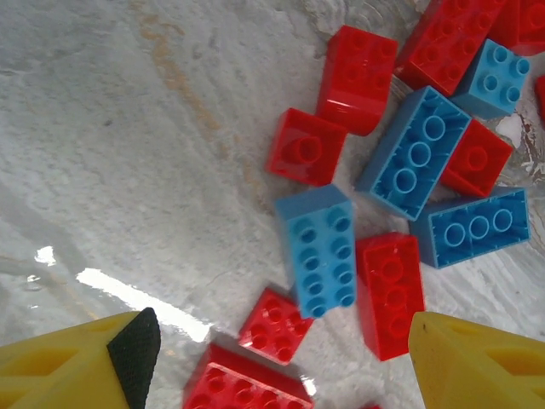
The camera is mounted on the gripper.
Query: With scissors working up from the picture's bottom, which of the blue brick located at (410, 159) or the red lego located at (358, 68) do they reach first?
Result: The blue brick.
Query: Would a robot be mistaken if it reported that the red lego located at (358, 68) appears left of the blue lego located at (489, 89) in the camera image?
Result: No.
Query: If every pixel's x were replaced by width minus x, which side would the blue lego located at (489, 89) land on, right or left?
Result: Left.
